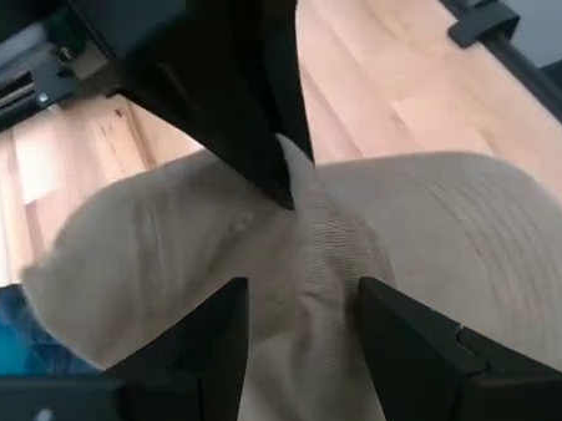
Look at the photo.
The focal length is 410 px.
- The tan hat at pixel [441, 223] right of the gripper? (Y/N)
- Y.
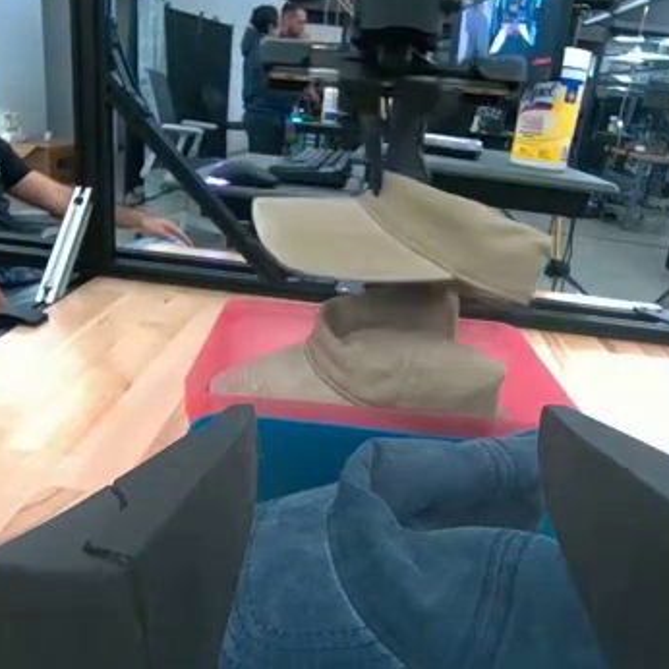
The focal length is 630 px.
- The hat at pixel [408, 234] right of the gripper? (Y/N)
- Y.
